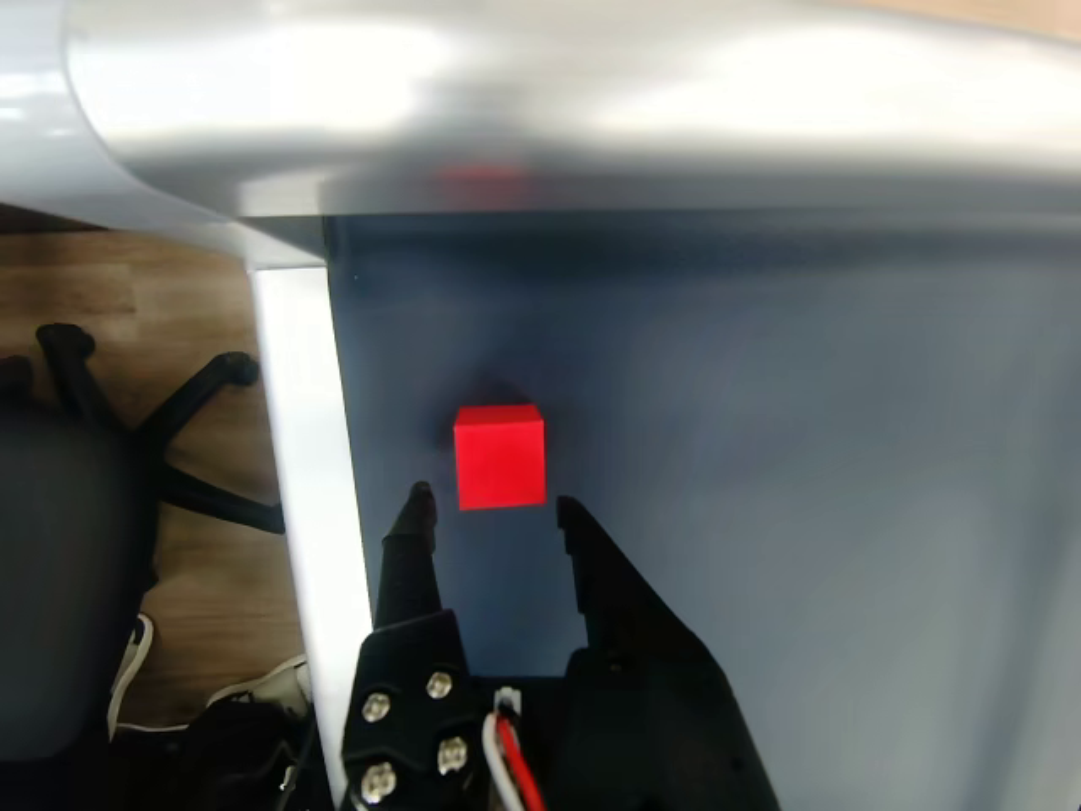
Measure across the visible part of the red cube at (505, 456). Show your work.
Real span ≈ 3.0 cm
Opposite edges: (457, 458), (543, 455)
Span in pixels = sqrt((543 - 457)^2 + (458 - 455)^2) = 86 px
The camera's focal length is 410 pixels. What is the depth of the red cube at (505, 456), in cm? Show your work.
Depth = focal length * real span / span in pixels = 410 * 3.0 / 86 = 14.3 cm
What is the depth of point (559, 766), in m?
0.068
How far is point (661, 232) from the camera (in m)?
0.179
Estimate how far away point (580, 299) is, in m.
0.179
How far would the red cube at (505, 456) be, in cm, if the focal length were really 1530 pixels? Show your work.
Depth = focal length * real span / span in pixels = 1530 * 3.0 / 86 = 53.4 cm
